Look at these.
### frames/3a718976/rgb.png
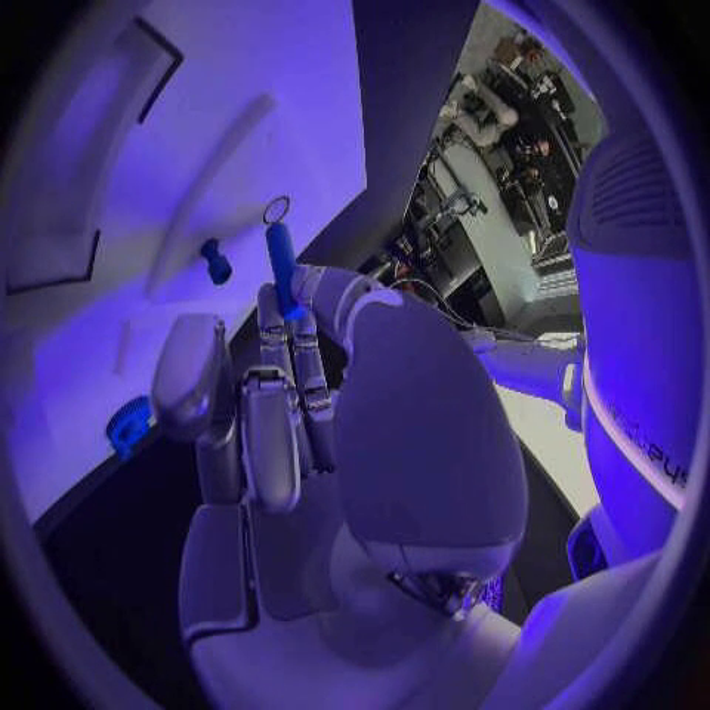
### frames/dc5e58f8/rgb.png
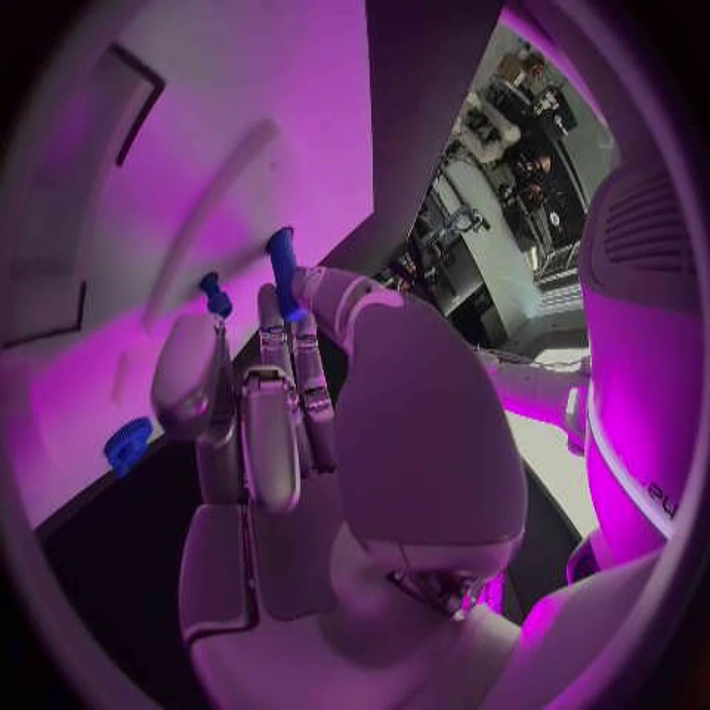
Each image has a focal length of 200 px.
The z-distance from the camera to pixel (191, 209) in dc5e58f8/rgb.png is 6 cm.
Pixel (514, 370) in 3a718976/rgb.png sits 36 cm from the camera.
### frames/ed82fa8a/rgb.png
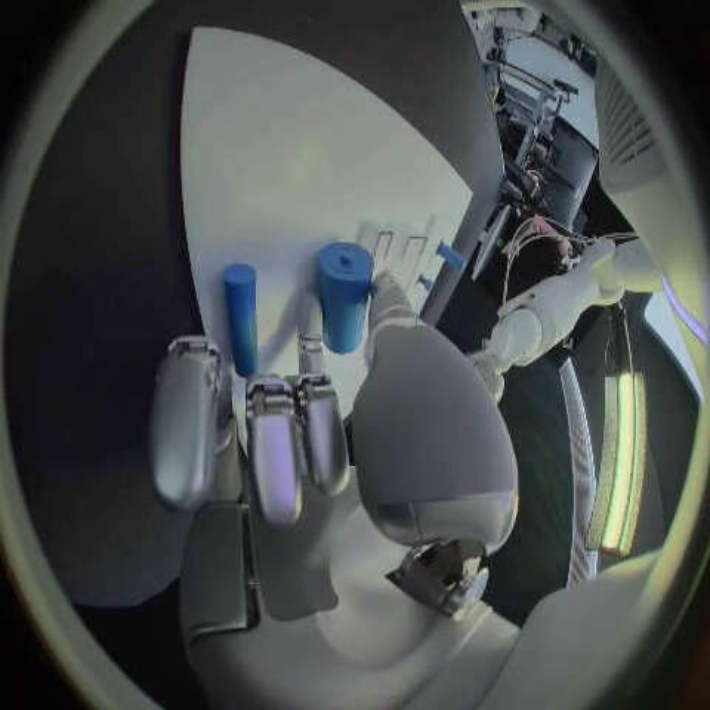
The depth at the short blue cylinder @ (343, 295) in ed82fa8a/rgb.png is 11 cm.
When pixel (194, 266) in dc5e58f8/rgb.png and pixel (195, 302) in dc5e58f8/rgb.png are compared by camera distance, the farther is pixel (195, 302) in dc5e58f8/rgb.png.
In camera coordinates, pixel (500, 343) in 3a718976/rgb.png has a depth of 40 cm.
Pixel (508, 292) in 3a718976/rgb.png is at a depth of 236 cm.
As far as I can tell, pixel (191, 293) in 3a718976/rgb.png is 12 cm from the camera.
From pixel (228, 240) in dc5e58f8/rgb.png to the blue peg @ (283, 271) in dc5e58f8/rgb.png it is 4 cm.
